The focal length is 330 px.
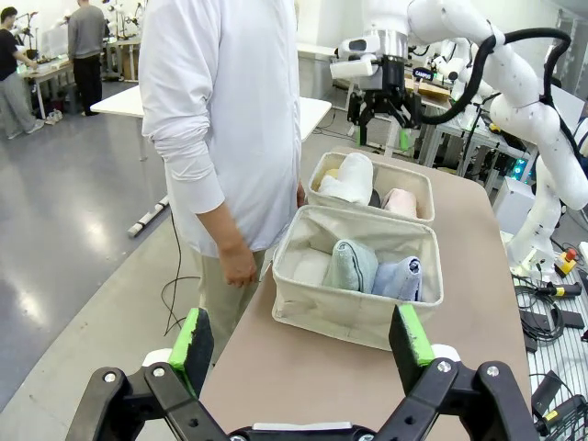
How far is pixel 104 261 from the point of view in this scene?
68.80 inches

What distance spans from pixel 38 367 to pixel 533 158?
3.518m

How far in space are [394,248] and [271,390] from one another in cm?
38.3

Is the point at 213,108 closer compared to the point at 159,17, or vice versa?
the point at 159,17

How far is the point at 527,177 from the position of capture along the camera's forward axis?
225.4 centimetres

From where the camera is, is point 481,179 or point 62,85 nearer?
point 481,179

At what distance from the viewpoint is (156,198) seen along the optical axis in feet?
7.350

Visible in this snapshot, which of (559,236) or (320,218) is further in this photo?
(559,236)

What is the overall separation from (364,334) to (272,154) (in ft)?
1.417

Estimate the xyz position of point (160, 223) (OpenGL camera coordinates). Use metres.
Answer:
(-0.863, 0.005, -2.052)

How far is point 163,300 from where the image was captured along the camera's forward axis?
157.9cm

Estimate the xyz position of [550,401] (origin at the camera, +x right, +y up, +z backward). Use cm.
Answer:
(65.0, -44.5, -56.8)

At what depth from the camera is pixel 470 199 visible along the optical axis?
101.2 cm

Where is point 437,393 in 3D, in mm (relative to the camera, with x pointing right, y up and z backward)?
(44, -51, -85)

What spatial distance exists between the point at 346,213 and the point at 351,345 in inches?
10.22

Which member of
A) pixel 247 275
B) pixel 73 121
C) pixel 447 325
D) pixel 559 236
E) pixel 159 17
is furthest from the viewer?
pixel 73 121

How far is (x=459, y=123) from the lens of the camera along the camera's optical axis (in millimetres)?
2096

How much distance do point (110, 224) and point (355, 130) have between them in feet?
9.261

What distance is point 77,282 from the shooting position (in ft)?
5.247

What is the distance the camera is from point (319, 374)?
513 millimetres

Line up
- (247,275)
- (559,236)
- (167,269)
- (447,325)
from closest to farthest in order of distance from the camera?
(447,325) → (247,275) → (167,269) → (559,236)

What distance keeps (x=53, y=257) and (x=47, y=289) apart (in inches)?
10.87

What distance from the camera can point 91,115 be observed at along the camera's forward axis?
3.417m
